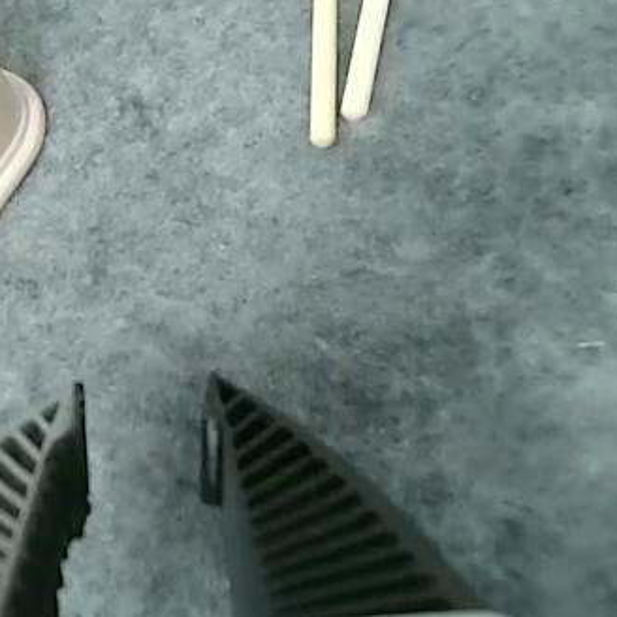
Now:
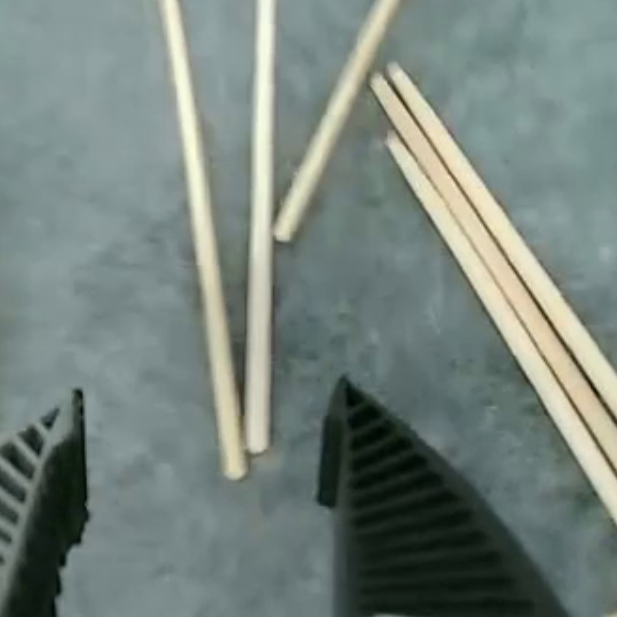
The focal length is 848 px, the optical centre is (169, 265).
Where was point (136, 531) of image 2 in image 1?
[185, 198]
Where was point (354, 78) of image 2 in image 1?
out of view
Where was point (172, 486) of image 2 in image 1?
[237, 154]
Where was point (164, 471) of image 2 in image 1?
[231, 138]
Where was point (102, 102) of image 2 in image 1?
out of view
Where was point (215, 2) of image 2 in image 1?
out of view
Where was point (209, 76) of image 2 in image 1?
out of view
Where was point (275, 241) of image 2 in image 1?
out of view
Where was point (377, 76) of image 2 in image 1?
out of view
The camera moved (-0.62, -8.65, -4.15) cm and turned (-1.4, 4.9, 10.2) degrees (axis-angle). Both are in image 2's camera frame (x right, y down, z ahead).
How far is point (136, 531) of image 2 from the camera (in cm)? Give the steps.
Match in image 1: (185, 198)
Lens distortion: small
With the camera's turn undone = (185, 198) rotated by (1.4, -4.9, -10.2) degrees = (99, 182)
Shift in y = 182 − 531 = -349 px
Pixels from centre = 182 − 265 = -83 px
Depth = (focal length × move down − pixels from centre × move ahead) / shift = (848 × (-8.65) − (-83) × (-4.15)) / (-349) = (-7335.2 − 344.45) / (-349) = -7679.65 / (-349) = 22.0 cm
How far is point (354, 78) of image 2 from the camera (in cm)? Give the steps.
Match in image 1: out of view, so can't triangulate
Estimated depth ≈ 24.9 cm
